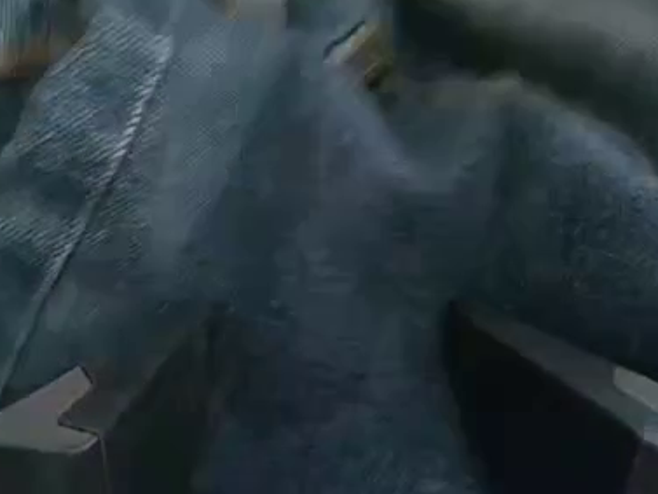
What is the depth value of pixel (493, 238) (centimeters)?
About 9.9 cm.
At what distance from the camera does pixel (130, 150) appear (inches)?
About 3.7 in.
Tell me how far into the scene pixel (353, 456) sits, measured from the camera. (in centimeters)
About 9.0 cm.
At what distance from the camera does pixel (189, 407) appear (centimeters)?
About 8.5 cm.
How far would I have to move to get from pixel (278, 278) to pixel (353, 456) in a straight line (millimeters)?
About 31 mm.
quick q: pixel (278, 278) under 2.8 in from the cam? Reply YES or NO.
NO.
